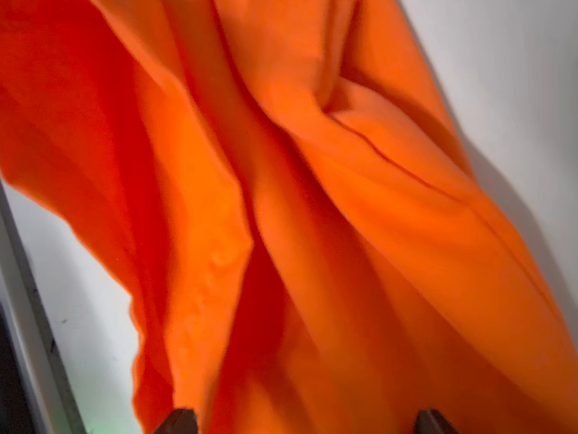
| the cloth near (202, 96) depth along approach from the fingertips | 0.05 m |
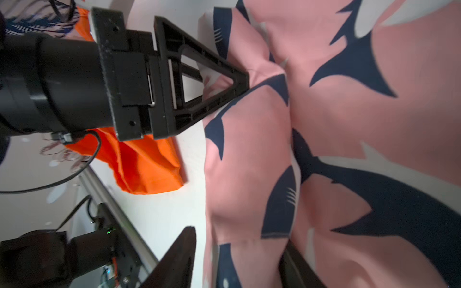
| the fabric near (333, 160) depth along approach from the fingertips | 0.04 m |
